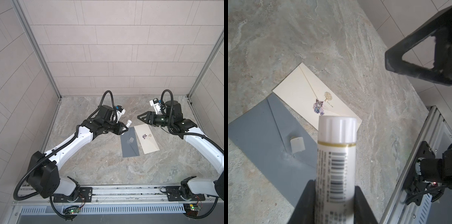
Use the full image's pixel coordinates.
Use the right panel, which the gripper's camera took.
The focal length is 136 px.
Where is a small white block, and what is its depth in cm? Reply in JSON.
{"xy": [297, 145], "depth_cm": 27.2}
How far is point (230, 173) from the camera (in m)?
0.23
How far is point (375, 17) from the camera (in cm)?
60.3
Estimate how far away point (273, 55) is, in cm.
32.1
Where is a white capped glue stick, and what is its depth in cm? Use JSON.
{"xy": [336, 148], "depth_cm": 7.9}
